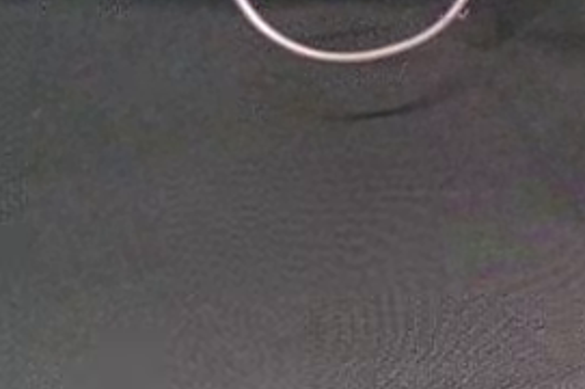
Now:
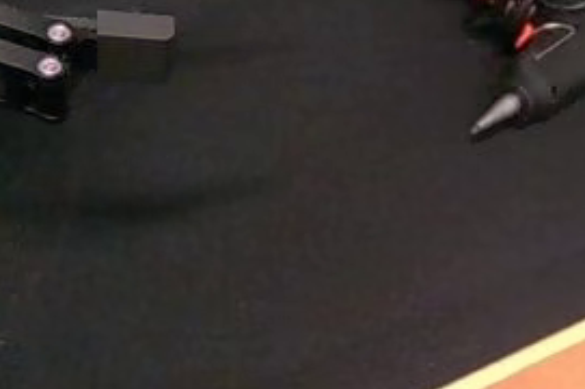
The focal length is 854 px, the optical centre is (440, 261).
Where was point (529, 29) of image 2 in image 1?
out of view
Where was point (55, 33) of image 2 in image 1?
out of view
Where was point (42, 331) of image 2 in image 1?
[573, 126]
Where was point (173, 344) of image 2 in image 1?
out of view
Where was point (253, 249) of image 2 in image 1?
out of view
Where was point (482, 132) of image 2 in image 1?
out of view
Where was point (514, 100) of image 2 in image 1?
out of view
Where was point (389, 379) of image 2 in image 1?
out of view
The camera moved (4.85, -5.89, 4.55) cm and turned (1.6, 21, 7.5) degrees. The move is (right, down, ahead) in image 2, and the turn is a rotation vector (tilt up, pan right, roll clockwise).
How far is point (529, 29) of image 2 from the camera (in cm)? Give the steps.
Same point in image 1: out of view, so can't triangulate
Depth ≈ 39.1 cm
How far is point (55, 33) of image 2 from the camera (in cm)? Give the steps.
Same point in image 1: out of view, so can't triangulate
Depth ≈ 19.6 cm
